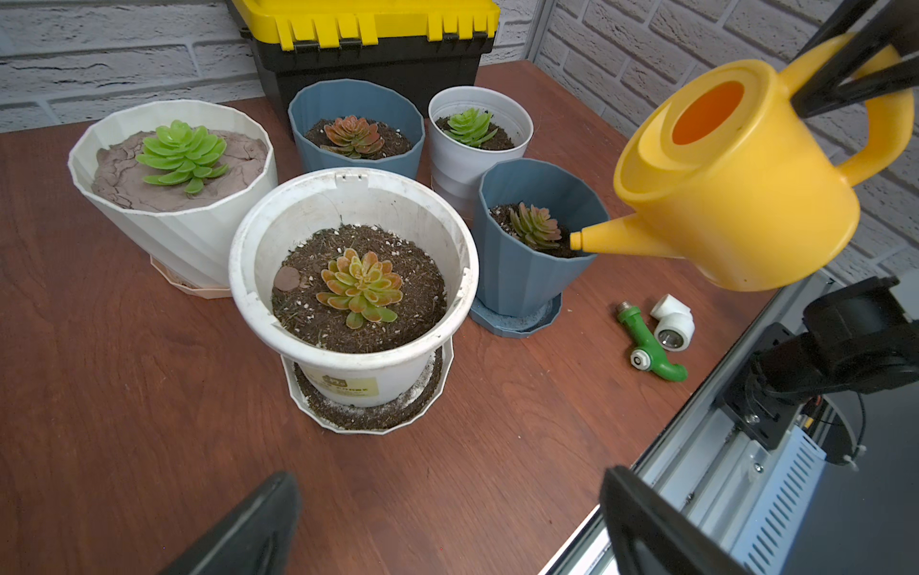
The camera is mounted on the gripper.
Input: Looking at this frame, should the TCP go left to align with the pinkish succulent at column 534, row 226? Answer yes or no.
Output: no
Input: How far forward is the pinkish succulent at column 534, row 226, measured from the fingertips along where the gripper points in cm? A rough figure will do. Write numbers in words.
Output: twenty-nine centimetres
